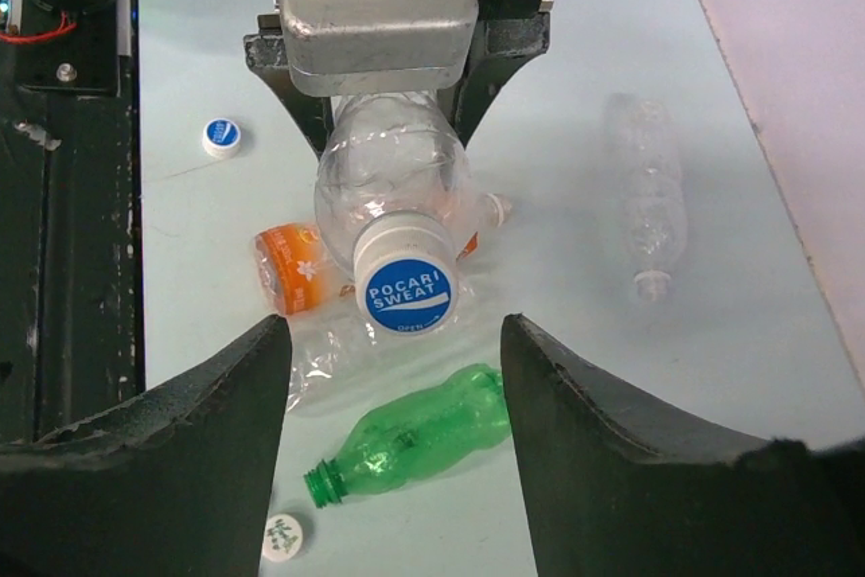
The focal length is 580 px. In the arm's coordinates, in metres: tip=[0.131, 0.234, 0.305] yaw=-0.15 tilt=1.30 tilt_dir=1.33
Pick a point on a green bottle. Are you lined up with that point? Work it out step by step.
Green bottle: pixel (417, 435)
Where the gripper would land if lowered vertically: (270, 436)
Gap right in the picture ≈ 0.096 m
Gap up in the picture ≈ -0.001 m
Picture right, in the arm's axes = (cos(yaw), sin(yaw)) = (cos(-0.15), sin(-0.15)) = (0.989, -0.149)
Picture up, in the arm's axes = (-sin(yaw), cos(yaw)) = (0.149, 0.989)
Move = gap right * picture right + gap up * picture up = 0.096 * (0.989, -0.149) + (-0.001) * (0.149, 0.989) = (0.095, -0.015) m
Goal = tip + move = (0.131, 0.234) + (0.095, -0.015) = (0.226, 0.219) m
Distance to move = sqrt(0.095^2 + (-0.015)^2) = 0.096 m
Lined up (within 0.02 m)? 0.096 >= 0.02, so no
